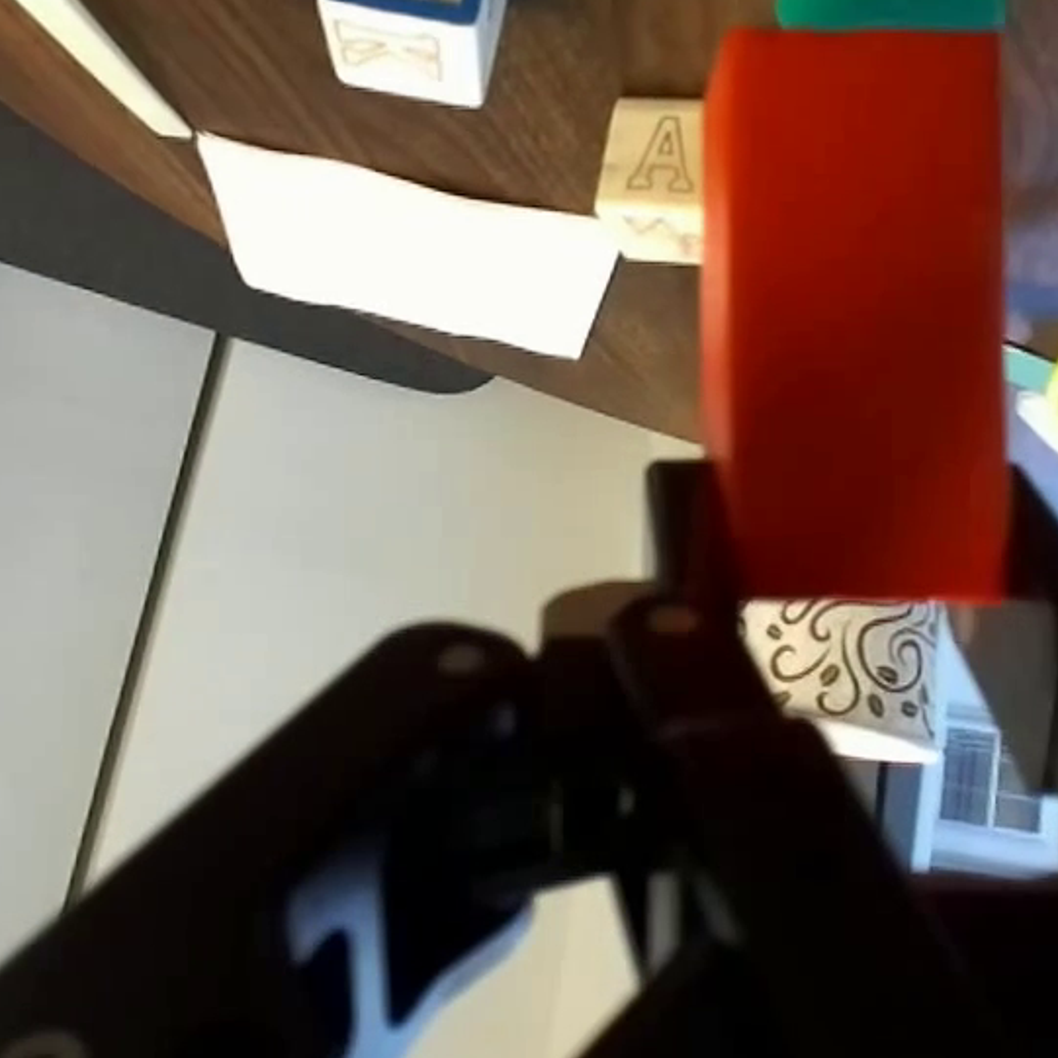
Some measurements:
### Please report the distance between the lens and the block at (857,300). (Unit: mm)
About 151 mm.

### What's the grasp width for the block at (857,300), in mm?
Around 31 mm across.

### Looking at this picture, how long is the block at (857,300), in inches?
Looks like 2.4 in.

